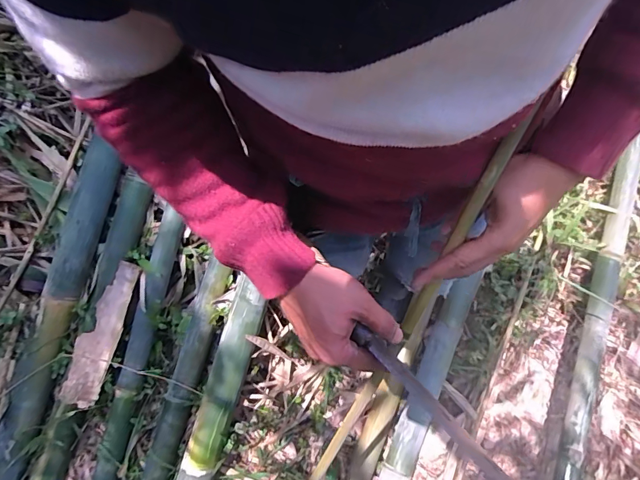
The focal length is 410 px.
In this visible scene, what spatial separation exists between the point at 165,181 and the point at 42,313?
97.6 centimetres

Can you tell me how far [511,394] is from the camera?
115.4cm

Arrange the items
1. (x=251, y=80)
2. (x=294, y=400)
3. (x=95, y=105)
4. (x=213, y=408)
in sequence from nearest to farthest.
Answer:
(x=251, y=80)
(x=95, y=105)
(x=213, y=408)
(x=294, y=400)

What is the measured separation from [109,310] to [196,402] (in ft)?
1.087

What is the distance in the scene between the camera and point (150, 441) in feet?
3.660

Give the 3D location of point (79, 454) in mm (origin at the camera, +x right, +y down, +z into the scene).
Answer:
(-636, 567, 1097)

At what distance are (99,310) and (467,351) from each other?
0.973 m

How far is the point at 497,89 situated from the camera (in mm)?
252

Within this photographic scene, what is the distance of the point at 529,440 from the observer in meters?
1.114

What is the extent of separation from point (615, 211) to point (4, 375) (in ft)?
5.465

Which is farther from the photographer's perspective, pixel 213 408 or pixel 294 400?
pixel 294 400

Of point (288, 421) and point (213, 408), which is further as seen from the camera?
point (288, 421)

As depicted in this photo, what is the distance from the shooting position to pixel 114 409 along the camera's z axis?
104.9 centimetres

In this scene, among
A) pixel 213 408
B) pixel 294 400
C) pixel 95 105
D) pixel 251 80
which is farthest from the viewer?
pixel 294 400

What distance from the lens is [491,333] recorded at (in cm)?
108.9

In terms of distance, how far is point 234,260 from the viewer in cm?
35.1

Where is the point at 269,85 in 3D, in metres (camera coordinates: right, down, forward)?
(-0.030, -0.092, 0.246)

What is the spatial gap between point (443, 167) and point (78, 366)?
3.587 ft

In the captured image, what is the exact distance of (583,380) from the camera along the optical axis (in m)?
0.947

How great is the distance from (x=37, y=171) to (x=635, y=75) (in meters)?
1.345

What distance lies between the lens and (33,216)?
3.691 feet

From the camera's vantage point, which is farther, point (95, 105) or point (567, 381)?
point (567, 381)

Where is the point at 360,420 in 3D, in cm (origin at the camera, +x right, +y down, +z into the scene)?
(10.9, 49.2, 112.9)
